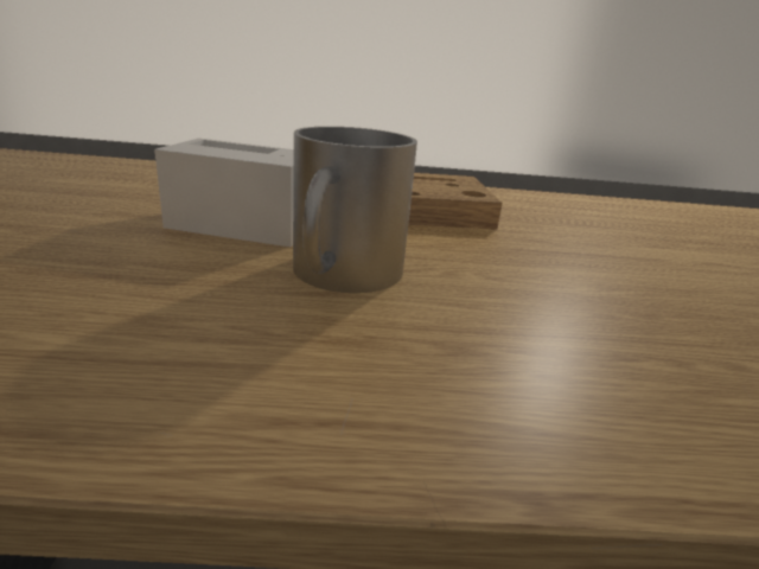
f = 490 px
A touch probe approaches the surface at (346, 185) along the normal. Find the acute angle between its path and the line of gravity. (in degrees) 90
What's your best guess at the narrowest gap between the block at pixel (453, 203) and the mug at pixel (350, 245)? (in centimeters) 7.8
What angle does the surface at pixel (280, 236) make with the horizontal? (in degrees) 90
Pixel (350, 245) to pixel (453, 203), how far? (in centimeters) 18.8
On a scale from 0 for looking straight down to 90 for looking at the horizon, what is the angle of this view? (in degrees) 65
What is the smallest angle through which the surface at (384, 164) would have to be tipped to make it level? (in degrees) 90
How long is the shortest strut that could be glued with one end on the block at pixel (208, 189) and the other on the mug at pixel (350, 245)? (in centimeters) 1.9
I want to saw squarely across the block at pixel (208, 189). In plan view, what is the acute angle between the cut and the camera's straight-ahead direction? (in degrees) 11
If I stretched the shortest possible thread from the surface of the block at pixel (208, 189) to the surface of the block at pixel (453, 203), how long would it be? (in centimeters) 6.5
